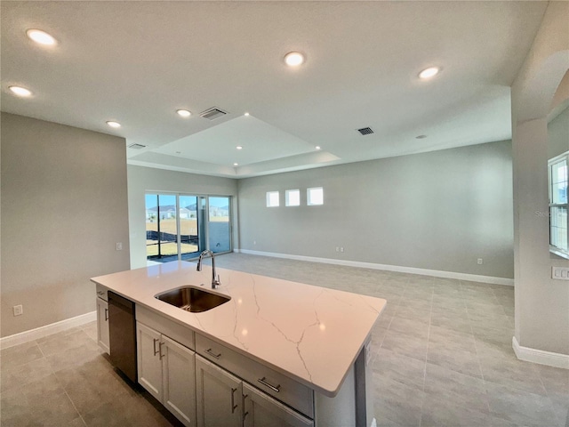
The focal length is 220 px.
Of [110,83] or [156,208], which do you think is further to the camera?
[156,208]

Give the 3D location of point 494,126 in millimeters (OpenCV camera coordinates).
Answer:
(3226, -1330, 3414)

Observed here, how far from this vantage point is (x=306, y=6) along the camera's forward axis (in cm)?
131

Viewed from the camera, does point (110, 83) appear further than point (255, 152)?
No

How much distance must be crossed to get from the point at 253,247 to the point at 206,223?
1.82 metres

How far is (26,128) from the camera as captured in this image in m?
2.70

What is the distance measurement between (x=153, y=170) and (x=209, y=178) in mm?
1766

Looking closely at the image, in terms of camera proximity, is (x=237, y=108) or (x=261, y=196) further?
(x=261, y=196)

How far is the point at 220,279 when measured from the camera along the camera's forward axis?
213 centimetres

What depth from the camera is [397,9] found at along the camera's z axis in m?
1.34

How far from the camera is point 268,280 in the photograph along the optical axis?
6.88 feet

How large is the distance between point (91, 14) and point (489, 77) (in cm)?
317

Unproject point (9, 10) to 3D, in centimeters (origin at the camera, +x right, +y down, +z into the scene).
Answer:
(-158, -117, 128)

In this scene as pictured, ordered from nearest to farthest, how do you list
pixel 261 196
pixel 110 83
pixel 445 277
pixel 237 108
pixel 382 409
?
pixel 382 409, pixel 110 83, pixel 237 108, pixel 445 277, pixel 261 196

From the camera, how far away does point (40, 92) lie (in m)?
2.16

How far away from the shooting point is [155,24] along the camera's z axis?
1398 millimetres

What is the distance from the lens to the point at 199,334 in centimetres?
134

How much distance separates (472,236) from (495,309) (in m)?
1.69

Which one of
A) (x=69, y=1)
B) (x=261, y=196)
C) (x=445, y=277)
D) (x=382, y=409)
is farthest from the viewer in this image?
(x=261, y=196)

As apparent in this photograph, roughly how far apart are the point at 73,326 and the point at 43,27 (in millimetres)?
3466

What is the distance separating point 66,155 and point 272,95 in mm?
2919

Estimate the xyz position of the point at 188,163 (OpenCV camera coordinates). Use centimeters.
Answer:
(-267, -139, 615)

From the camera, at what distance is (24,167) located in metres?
2.68
